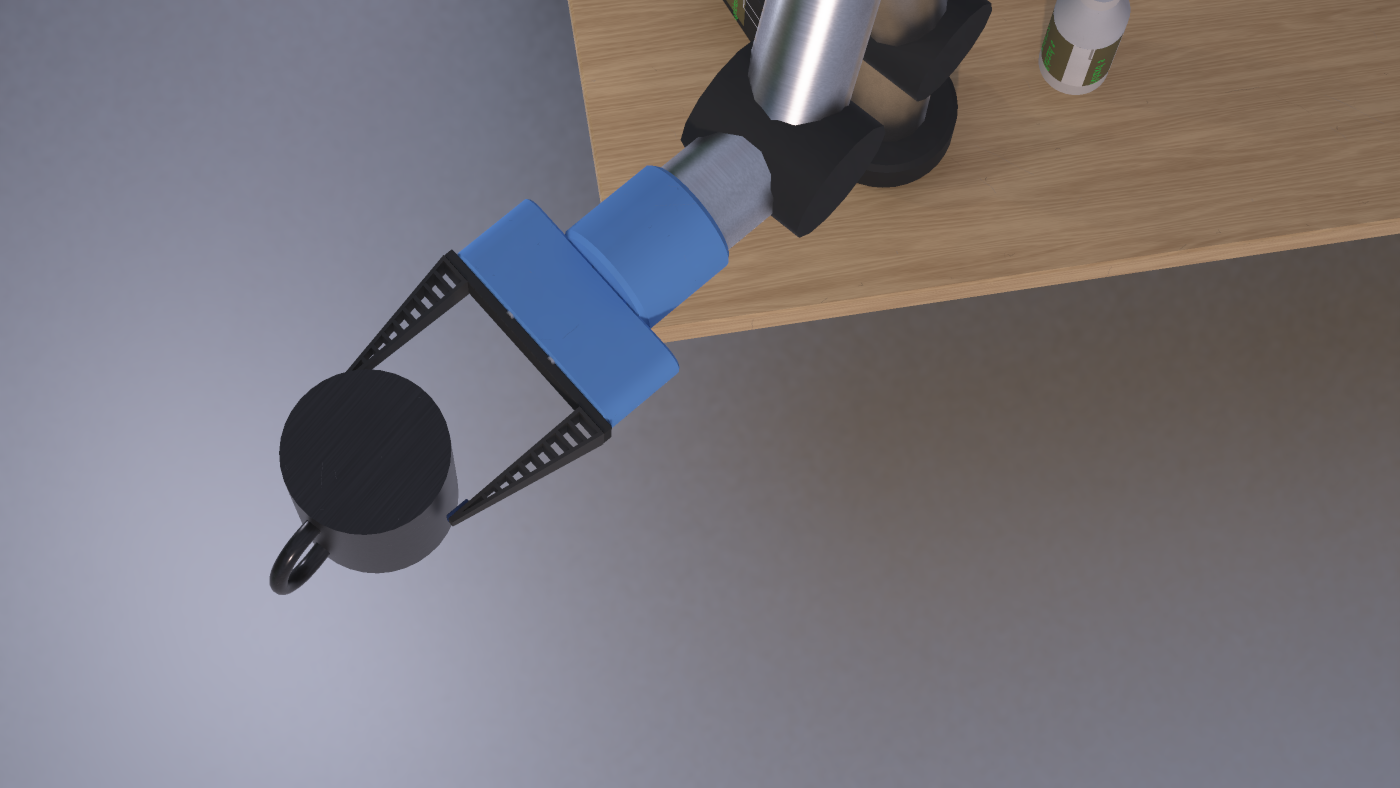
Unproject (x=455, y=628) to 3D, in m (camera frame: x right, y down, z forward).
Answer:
(-0.230, 0.221, 2.462)

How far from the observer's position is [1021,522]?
98.52 inches

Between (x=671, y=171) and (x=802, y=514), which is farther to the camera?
(x=802, y=514)

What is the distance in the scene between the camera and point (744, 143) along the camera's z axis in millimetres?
1432

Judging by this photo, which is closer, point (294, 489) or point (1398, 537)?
point (294, 489)

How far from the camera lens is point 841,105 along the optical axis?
1432mm

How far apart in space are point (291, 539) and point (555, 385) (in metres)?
0.17

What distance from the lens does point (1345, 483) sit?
8.266ft

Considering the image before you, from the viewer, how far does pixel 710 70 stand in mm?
1868

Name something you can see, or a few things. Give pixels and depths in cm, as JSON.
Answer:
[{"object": "mug", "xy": [365, 476], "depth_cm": 135.2}]

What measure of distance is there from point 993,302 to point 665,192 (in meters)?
1.19

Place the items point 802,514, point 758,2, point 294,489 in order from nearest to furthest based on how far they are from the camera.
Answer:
point 294,489
point 758,2
point 802,514

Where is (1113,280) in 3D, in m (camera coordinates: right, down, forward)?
(0.408, -0.112, 2.580)

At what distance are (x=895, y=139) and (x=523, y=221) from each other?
454mm

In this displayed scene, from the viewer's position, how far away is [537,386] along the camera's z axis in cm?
253.6

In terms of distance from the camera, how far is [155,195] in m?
2.59

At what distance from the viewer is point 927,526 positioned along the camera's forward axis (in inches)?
98.41

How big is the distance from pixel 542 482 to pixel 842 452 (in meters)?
0.29
